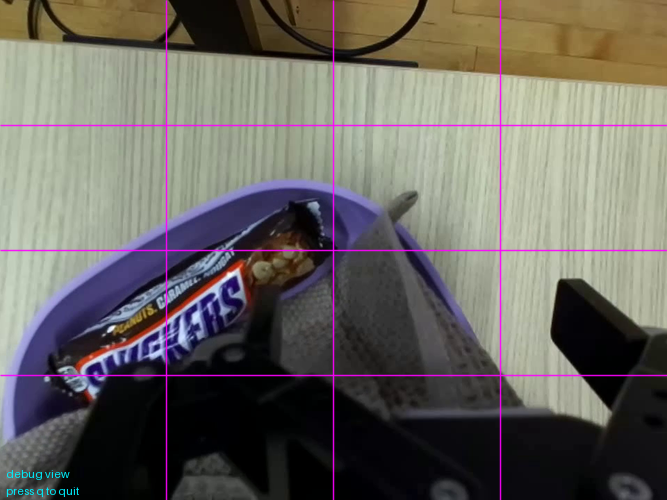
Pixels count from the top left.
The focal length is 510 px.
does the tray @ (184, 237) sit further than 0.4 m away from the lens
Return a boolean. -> False
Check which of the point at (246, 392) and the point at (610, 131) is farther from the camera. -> The point at (610, 131).
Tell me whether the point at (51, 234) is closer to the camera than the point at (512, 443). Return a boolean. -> False
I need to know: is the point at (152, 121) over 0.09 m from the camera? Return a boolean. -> True
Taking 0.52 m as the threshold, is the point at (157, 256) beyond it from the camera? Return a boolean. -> False
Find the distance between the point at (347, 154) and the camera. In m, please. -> 0.231 m.
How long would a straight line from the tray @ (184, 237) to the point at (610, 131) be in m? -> 0.198 m.
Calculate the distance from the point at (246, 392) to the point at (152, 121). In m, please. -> 0.169 m.
